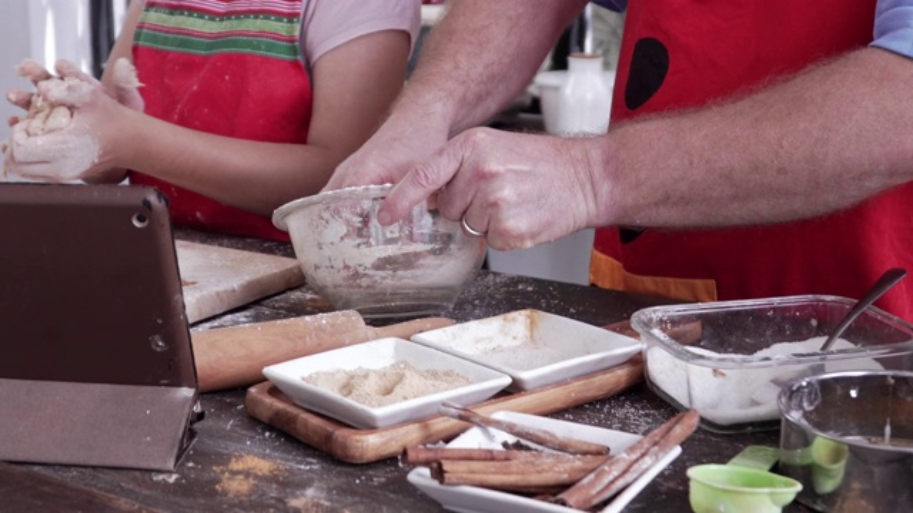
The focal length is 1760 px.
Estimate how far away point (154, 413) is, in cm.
106.2
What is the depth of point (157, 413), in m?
1.062
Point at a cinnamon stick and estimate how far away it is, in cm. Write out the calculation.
Pixel: (519, 472)
Endpoints: (432, 475), (605, 460)
Size in pixels = √((605 − 432)² + (475 − 460)²) = 174 px
Actual size ≈ 9.5 cm
Depth = focal length × actual size / size in pixels = 1760 × 9.5 / 174 = 96.1 cm
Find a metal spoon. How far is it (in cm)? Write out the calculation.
Pixel: (866, 302)
Endpoints: (820, 349), (900, 268)
Size in pixels = √((900 − 820)² + (349 − 268)²) = 114 px
Actual size ≈ 7.5 cm
Depth = focal length × actual size / size in pixels = 1760 × 7.5 / 114 = 115.8 cm
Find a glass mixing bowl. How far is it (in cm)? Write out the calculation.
Pixel: (380, 252)
Endpoints: (273, 223), (474, 277)
Size in pixels = √((474 − 273)² + (277 − 223)²) = 208 px
Actual size ≈ 15.6 cm
Depth = focal length × actual size / size in pixels = 1760 × 15.6 / 208 = 132.0 cm
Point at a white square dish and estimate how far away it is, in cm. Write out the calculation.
Pixel: (383, 361)
Endpoints: (271, 381), (508, 381)
Size in pixels = 508 − 271 = 237 px
Actual size ≈ 14.8 cm
Depth = focal length × actual size / size in pixels = 1760 × 14.8 / 237 = 109.9 cm
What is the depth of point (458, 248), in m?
1.327
